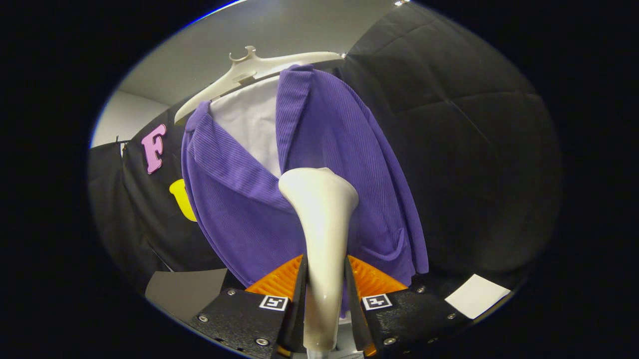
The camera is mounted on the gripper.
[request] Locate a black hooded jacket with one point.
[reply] Not in this picture.
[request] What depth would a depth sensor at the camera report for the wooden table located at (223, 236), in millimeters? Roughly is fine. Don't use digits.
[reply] Not found.
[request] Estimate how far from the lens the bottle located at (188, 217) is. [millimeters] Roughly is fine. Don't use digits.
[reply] Not found.
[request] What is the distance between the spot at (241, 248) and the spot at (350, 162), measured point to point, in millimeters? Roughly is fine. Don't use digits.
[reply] Two hundred thirty-five millimetres.
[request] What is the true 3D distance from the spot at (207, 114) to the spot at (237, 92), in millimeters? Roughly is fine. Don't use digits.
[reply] Sixty-four millimetres.
